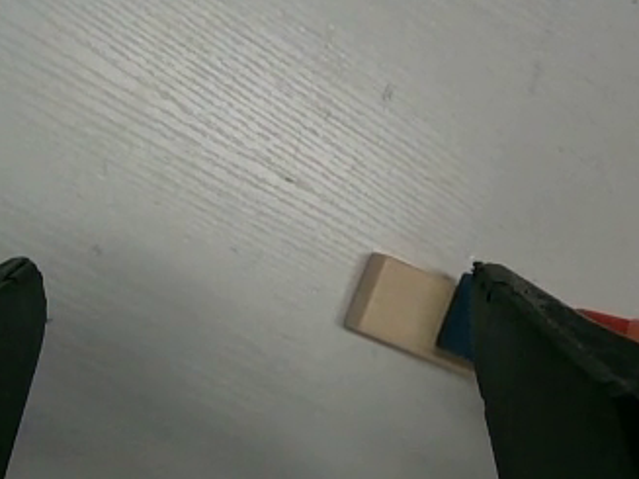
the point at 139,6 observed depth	269 millimeters
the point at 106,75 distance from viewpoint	268 millimeters
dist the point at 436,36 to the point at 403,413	150 millimeters
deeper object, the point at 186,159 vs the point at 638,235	the point at 638,235
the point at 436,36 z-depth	303 millimeters
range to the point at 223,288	285 millimeters
